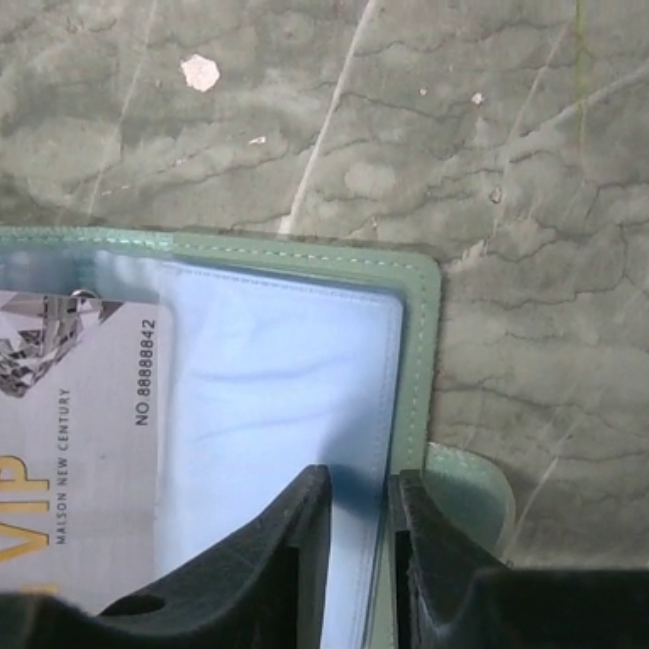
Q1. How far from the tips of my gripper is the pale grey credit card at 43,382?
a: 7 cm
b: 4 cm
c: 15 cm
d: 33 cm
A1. a

